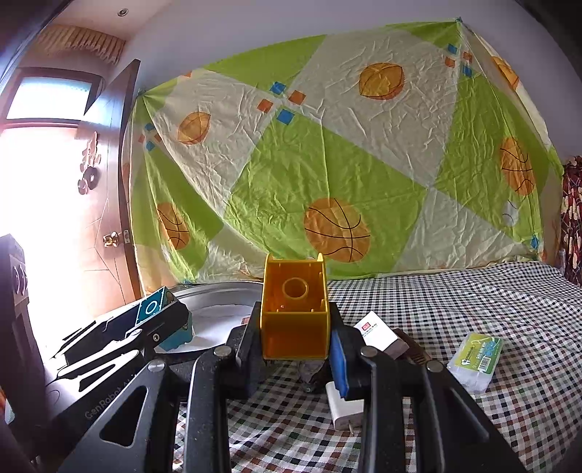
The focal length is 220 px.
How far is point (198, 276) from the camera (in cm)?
64.9
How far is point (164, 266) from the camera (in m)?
0.718
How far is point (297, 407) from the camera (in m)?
0.174
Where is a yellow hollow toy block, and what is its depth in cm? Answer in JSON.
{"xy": [294, 313], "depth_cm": 9.5}
